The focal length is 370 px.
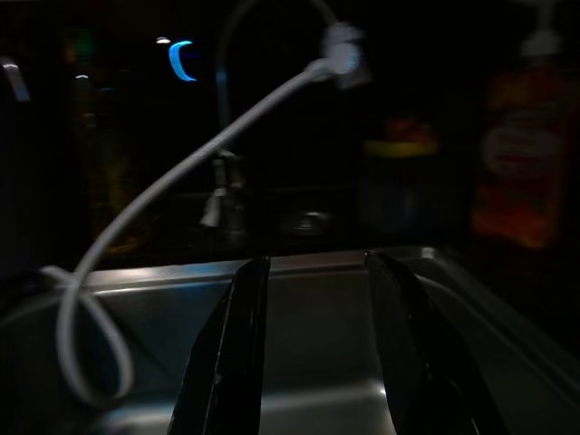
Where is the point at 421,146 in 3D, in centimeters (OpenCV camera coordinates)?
(16.3, -8.1, 45.3)

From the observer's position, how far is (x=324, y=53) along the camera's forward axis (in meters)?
0.356

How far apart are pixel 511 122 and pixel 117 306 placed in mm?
486

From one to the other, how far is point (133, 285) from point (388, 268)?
1.300 feet

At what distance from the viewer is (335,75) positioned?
0.344m

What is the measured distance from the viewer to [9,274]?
16.04 inches

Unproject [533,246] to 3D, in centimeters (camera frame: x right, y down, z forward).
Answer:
(27.3, 3.9, 40.8)

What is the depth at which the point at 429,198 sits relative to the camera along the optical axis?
1.556 ft

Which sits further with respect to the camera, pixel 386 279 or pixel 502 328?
pixel 502 328

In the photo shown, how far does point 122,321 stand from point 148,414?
4.74 inches

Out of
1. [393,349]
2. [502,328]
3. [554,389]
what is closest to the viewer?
[393,349]

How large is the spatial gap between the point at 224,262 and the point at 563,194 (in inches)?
15.31

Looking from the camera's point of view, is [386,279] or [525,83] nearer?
[386,279]

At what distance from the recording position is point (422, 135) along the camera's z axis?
0.449 meters

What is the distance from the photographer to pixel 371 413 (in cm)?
44.1

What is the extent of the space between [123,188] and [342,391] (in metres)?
0.372

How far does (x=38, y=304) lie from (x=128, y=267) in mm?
96

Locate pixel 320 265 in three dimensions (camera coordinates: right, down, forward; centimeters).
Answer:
(3.6, 6.5, 43.9)

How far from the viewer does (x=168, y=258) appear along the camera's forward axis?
1.483ft

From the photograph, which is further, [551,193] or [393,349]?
[551,193]

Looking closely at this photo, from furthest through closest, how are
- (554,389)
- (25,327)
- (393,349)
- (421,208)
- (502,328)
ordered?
1. (421,208)
2. (25,327)
3. (502,328)
4. (554,389)
5. (393,349)

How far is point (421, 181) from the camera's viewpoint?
0.469 metres

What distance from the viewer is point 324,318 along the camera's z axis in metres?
0.441
